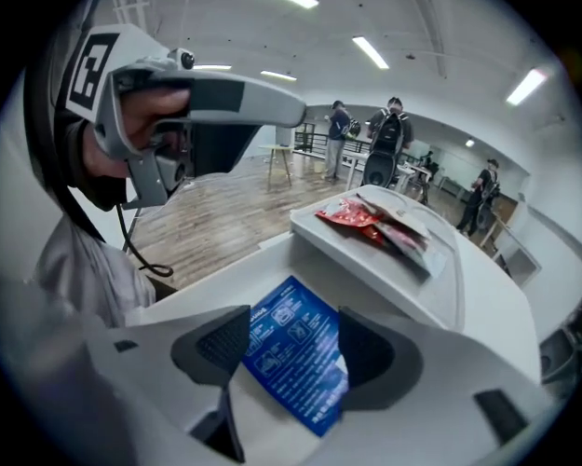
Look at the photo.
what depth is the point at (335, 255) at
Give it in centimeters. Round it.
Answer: 11 cm
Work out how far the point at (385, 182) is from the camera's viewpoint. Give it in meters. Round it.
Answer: 1.31 m
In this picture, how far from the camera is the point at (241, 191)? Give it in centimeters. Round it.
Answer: 218 cm
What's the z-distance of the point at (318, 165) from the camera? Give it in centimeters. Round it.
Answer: 337 cm
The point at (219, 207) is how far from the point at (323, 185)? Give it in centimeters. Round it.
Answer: 194 cm
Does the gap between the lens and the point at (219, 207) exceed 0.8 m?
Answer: Yes
